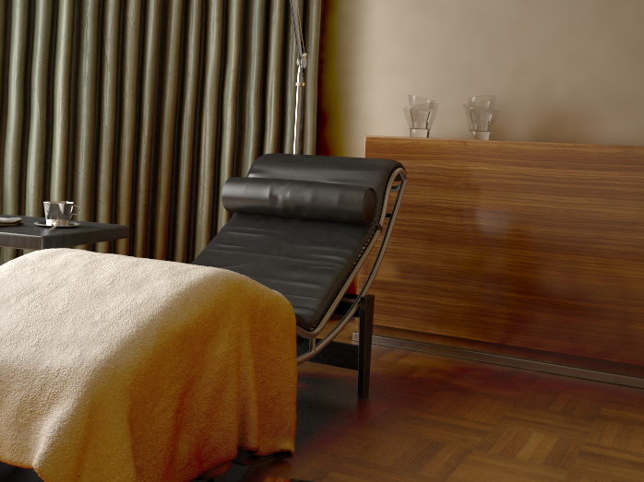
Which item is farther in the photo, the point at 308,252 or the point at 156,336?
the point at 308,252

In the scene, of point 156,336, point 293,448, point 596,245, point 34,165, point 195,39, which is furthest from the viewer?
point 195,39

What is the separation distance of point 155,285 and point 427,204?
1780 millimetres

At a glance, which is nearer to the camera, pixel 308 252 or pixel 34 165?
pixel 308 252

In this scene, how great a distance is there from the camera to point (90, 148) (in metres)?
3.51

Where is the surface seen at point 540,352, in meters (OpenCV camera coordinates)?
(0.86, 0.43, 3.29)

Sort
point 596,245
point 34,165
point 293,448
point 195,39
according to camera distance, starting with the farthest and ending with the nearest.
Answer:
1. point 195,39
2. point 34,165
3. point 596,245
4. point 293,448

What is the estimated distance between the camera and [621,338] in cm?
313

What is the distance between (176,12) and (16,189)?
1057mm

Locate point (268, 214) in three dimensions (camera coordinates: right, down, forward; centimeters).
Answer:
(-19, -10, 291)

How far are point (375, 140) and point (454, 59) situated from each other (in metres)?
0.63

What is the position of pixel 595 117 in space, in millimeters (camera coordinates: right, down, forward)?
(1180, -535, 3523)

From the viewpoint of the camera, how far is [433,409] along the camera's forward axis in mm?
2703

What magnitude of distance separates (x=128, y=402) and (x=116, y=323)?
18 centimetres

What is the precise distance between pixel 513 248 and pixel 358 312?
86cm

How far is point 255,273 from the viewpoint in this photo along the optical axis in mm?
2694

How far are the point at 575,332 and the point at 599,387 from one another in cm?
22

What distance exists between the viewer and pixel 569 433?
8.38ft

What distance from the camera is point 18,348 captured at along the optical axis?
1679 millimetres

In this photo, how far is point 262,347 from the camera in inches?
82.5

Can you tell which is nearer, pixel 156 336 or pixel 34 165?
pixel 156 336

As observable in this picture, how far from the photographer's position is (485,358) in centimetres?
337

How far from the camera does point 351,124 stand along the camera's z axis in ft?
13.2
